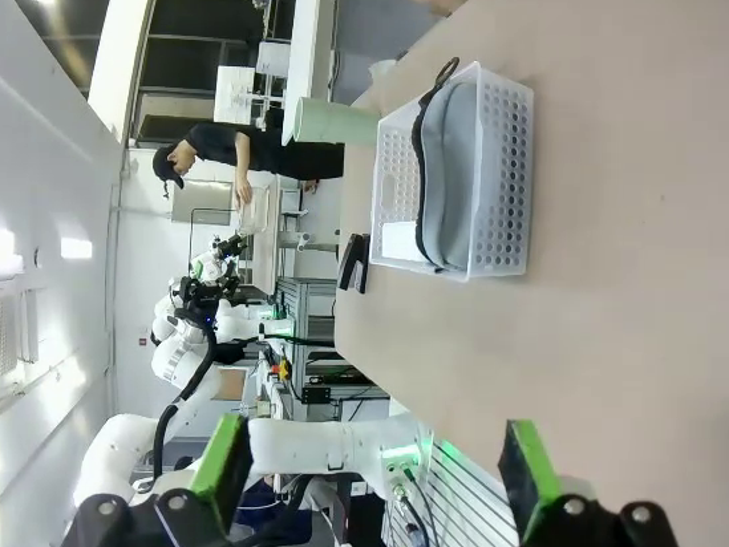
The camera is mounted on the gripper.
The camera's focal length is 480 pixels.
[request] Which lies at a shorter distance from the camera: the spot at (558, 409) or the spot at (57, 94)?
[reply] the spot at (558, 409)
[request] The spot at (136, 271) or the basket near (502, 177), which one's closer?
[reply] the basket near (502, 177)
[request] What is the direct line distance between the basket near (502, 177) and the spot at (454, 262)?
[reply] approx. 9.5 cm
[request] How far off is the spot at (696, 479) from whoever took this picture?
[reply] approx. 24.8 cm
